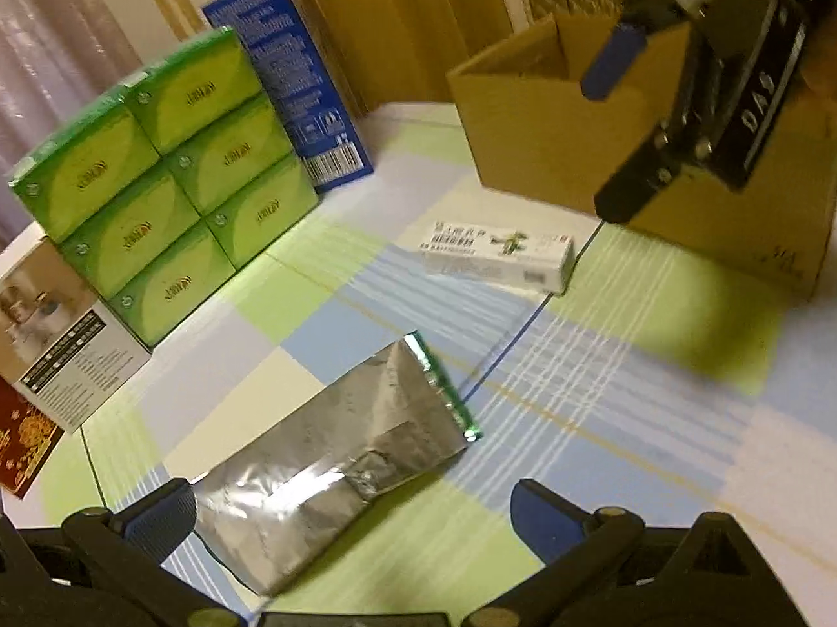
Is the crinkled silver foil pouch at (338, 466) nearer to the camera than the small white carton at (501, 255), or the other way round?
the crinkled silver foil pouch
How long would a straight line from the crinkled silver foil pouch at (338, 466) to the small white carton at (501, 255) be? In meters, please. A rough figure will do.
approximately 0.20 meters
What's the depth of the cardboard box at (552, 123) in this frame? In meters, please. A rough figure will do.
approximately 0.31 meters
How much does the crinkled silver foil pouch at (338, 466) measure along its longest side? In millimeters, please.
approximately 181 millimeters
